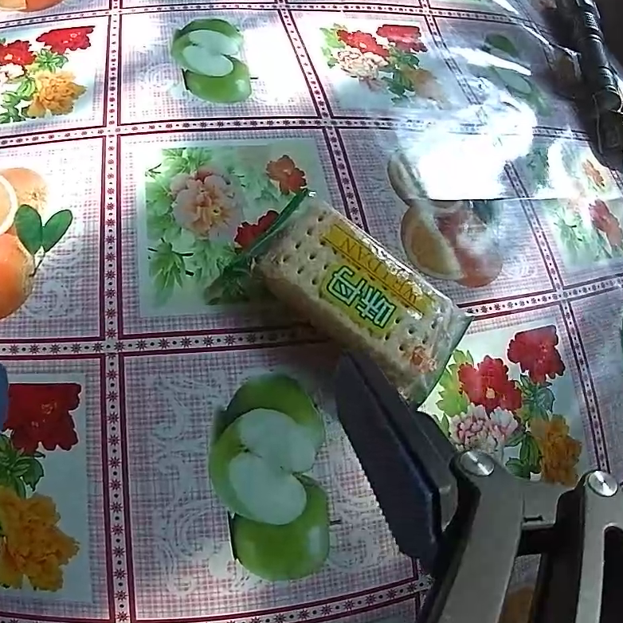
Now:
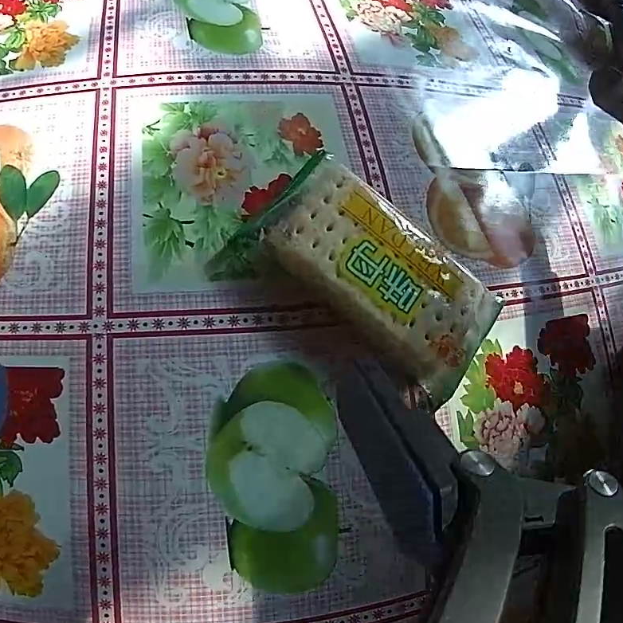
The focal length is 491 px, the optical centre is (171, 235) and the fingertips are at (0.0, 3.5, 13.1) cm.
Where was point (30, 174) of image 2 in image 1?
[45, 212]
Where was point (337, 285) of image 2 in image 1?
[319, 306]
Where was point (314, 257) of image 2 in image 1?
[299, 282]
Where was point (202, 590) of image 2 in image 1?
[209, 579]
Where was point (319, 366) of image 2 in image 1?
[305, 378]
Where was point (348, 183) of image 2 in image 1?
[328, 217]
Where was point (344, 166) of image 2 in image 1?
[325, 202]
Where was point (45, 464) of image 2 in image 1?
[64, 468]
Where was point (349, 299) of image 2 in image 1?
[331, 317]
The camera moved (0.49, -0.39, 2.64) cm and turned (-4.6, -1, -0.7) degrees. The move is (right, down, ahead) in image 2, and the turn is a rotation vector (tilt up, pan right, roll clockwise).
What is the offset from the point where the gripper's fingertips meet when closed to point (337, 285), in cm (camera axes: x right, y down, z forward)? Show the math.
Same point in image 1: (319, 306)
Lens distortion: too large to triangulate
Estimated depth ≈ 16.8 cm
Right of the camera ≈ 5.9 cm
Down from the camera ≈ 1.8 cm
Offset = (right, down, depth) − fingertips = (5.9, 1.8, 16.8) − (0.0, 3.5, 13.1) = (5.9, -1.7, 3.7) cm
Is that point where the fingertips would close? no
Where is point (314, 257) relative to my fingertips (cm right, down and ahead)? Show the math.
Same point in image 1: (299, 282)
Lens distortion: small
Corrected for the turn = (299, 282) rotated by (4.6, 1, 0.7) degrees = (307, 244)
Shift in y = 244 − 257 = -13 px
Pixels from centre = 244 − 235 = 9 px
Depth = (focal length × move down − pixels from centre × move ahead) / shift = (491 × (-0.39) − 9 × 2.64) / (-13) = (-191.49 − 23.76) / (-13) = -215.25 / (-13) = 16.6 cm
Right of the camera ≈ 5.0 cm
Down from the camera ≈ 0.8 cm
Offset = (right, down, depth) − fingertips = (5.0, 0.8, 16.6) − (0.0, 3.5, 13.1) = (5.0, -2.7, 3.5) cm
Is that point where the fingertips would close? no
